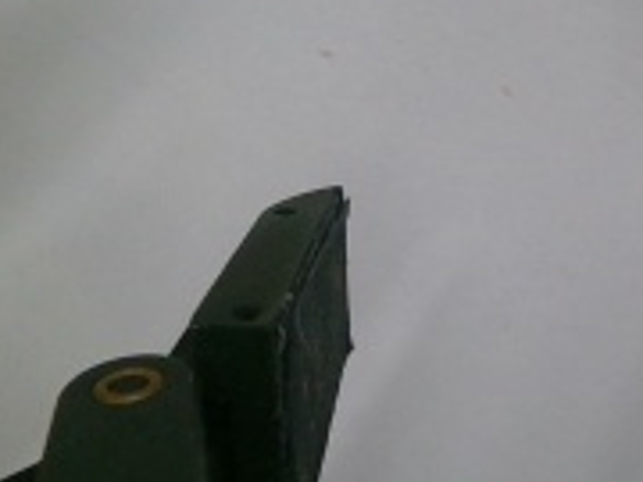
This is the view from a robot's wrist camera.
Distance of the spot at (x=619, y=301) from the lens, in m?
0.191 m from the camera.
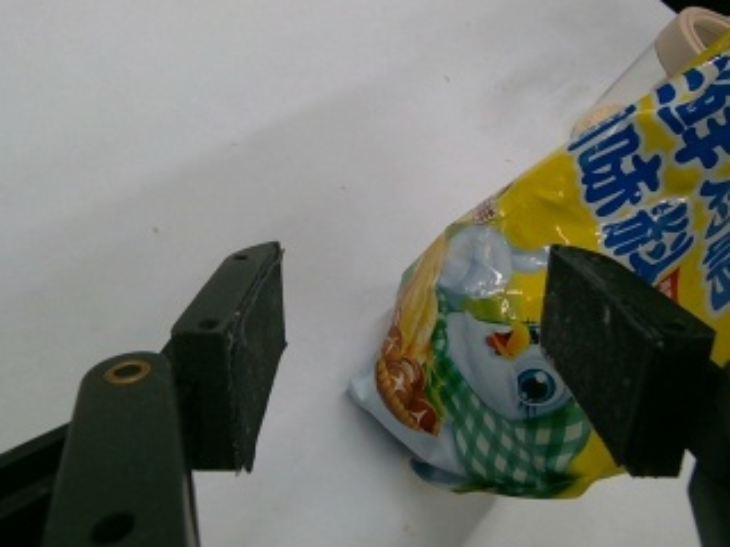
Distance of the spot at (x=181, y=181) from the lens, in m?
0.227 m from the camera.
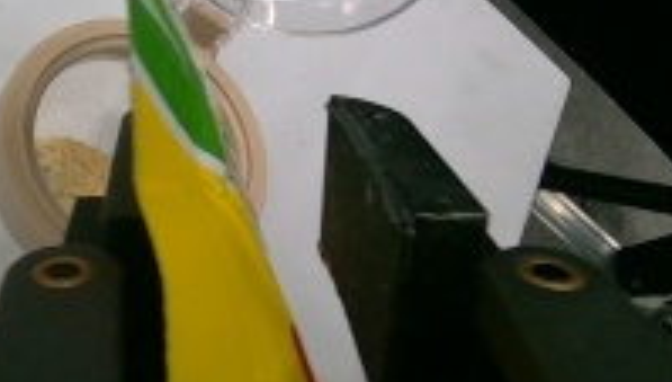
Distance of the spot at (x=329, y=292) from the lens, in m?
0.334 m from the camera.
